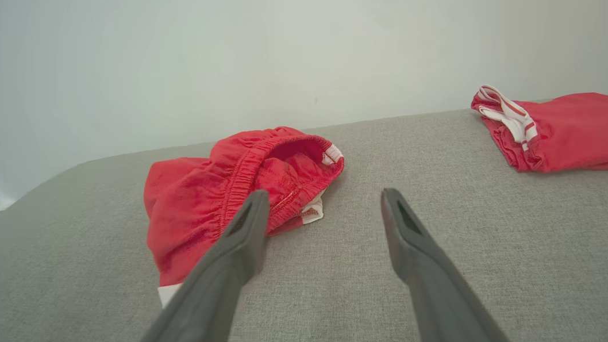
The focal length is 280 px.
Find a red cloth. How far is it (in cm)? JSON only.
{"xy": [287, 162], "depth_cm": 26.4}
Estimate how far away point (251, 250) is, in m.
0.084
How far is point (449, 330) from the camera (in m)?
0.063
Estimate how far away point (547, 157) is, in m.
0.259
